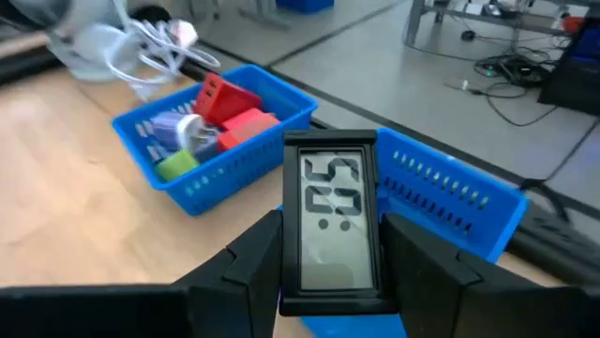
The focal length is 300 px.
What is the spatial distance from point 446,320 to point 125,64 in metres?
0.50

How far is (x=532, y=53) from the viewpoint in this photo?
219.3 centimetres

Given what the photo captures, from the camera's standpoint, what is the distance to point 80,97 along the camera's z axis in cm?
40.8

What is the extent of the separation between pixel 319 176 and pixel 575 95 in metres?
2.32

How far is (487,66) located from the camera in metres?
2.15

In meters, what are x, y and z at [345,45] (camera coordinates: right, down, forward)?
(0.361, -0.996, 2.460)

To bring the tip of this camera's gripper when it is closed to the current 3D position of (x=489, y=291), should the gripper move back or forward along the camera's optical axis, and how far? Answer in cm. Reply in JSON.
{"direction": "back", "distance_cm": 5.6}

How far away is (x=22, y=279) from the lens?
22.6 cm

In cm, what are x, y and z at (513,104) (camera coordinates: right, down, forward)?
(128.1, -38.5, 181.6)

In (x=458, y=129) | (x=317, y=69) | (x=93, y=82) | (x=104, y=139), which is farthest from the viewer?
(x=317, y=69)

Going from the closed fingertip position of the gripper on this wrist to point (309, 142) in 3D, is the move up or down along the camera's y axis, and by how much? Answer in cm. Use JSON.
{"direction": "up", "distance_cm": 2.8}

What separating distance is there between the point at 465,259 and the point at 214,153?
0.769ft

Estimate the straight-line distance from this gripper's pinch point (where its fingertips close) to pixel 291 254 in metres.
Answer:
0.02

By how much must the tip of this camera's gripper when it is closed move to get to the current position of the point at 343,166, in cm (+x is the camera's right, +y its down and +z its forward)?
(0.5, -1.9, 0.2)

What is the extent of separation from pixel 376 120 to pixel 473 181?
160.3cm

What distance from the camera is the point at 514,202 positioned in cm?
19.2

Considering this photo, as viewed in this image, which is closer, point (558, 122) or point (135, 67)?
point (135, 67)

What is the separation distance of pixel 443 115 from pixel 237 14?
230.8 centimetres

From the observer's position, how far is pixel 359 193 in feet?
0.36

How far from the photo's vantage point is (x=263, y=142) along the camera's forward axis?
25.2 centimetres

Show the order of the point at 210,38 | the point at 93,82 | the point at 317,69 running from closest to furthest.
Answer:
the point at 93,82 < the point at 317,69 < the point at 210,38

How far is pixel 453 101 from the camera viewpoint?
1859 millimetres

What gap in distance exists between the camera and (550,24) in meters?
2.03

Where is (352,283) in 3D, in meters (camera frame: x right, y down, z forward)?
(0.017, 0.037, 0.098)

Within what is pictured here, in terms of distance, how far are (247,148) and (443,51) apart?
2577mm

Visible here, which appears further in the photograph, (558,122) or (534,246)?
(558,122)
